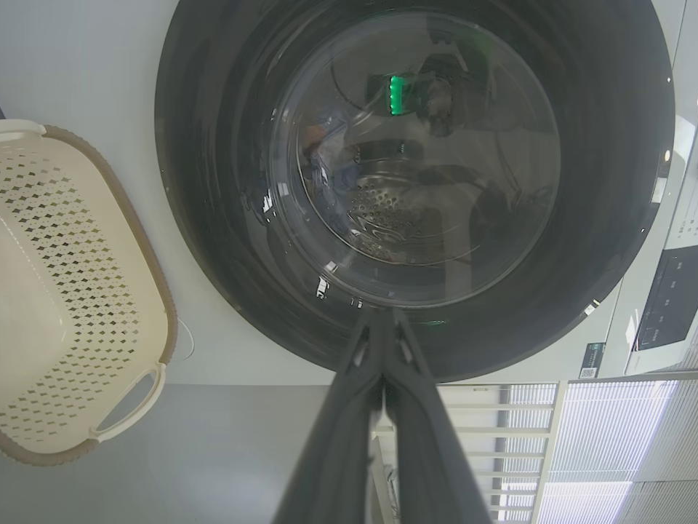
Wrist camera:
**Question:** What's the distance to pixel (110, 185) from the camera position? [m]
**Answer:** 0.416 m

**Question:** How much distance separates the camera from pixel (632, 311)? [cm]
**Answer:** 37.7 cm

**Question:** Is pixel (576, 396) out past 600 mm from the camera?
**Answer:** yes

